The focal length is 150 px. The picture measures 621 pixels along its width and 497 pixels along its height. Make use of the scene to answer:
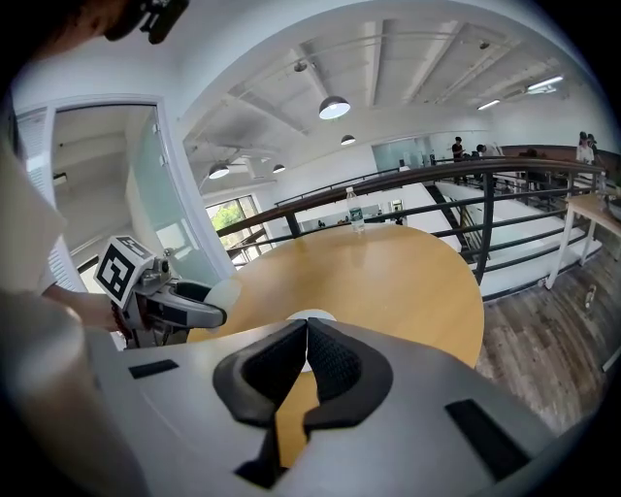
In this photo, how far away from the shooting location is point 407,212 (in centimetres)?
77.3

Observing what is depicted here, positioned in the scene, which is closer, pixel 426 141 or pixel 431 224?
pixel 431 224

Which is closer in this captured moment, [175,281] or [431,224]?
[175,281]

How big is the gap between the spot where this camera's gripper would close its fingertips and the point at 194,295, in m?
0.21

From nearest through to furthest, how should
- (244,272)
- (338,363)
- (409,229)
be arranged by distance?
1. (338,363)
2. (409,229)
3. (244,272)

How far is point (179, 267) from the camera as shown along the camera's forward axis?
132.5 centimetres

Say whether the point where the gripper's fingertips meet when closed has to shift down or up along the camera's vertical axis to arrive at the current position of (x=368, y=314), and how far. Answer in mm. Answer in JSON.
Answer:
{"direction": "down", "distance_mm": 102}

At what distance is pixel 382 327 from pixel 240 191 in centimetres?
619.7

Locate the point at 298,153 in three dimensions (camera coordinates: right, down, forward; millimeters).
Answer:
(-517, -3827, 5624)

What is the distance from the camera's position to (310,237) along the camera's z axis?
911 mm

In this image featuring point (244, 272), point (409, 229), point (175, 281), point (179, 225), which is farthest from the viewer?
point (179, 225)

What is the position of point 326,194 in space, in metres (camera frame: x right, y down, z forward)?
(0.096, -0.302, 0.862)

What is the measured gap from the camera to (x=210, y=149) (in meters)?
3.26

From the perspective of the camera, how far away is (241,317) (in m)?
0.41

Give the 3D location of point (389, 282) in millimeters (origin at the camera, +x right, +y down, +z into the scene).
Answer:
(208, 102, 353)

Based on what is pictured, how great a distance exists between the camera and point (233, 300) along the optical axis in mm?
176

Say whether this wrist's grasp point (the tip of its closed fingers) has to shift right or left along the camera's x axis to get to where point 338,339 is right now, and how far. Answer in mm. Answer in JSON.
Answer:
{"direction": "right", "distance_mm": 22}

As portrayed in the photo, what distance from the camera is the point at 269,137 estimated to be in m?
4.44

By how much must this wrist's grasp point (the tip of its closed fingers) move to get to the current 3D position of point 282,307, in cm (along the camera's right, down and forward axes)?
(-7.3, 12.9, 29.6)

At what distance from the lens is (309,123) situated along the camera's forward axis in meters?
4.45

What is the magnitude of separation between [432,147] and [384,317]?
772.1 cm

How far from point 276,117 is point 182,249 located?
4182 millimetres

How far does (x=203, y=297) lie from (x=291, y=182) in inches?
264.46

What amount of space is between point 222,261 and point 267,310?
3.357ft

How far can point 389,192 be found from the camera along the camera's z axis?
198.01 inches

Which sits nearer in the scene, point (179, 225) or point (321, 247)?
point (321, 247)

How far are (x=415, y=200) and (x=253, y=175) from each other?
4711mm
